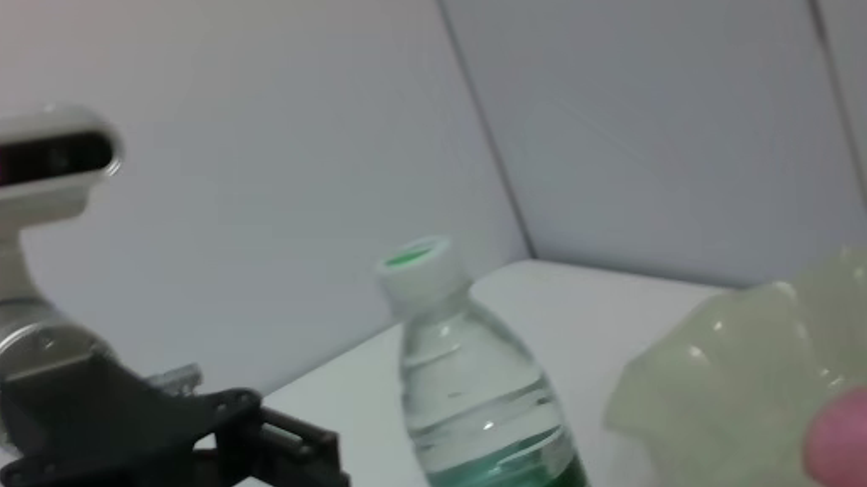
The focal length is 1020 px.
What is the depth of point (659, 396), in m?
0.496
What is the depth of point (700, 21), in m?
0.583
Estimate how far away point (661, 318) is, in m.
0.684
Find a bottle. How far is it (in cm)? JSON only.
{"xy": [514, 484], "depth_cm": 38.7}
